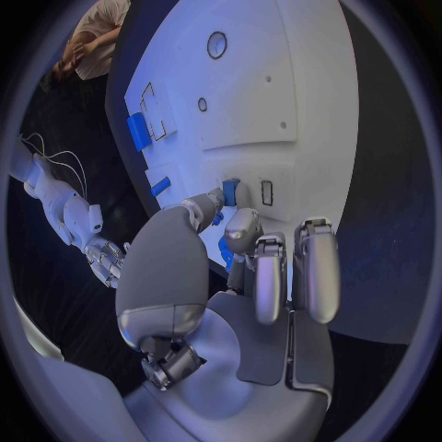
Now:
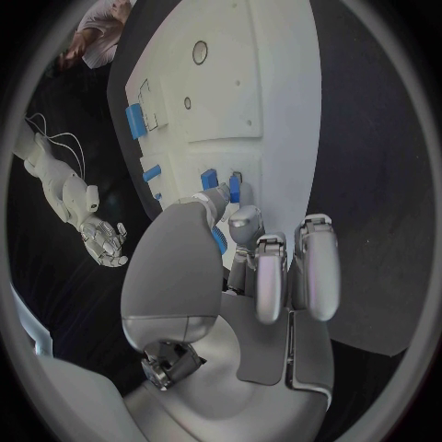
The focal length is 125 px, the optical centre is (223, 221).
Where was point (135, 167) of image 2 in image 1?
[141, 181]
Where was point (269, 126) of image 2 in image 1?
[304, 129]
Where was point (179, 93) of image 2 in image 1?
[190, 94]
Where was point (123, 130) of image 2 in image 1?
[125, 143]
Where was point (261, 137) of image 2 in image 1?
[295, 141]
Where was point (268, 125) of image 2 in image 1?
[303, 128]
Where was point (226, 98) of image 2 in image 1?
[254, 96]
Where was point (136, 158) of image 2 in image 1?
[141, 172]
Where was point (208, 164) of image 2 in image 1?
[229, 173]
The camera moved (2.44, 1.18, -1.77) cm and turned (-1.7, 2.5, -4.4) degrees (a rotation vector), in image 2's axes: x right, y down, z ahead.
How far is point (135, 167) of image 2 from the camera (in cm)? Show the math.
Match in image 1: (141, 181)
Lens distortion: too large to triangulate
Depth by eye ≈ 37.1 cm
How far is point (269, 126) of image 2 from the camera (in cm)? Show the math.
Match in image 1: (304, 129)
Lens distortion: too large to triangulate
Depth by eye ≈ 9.5 cm
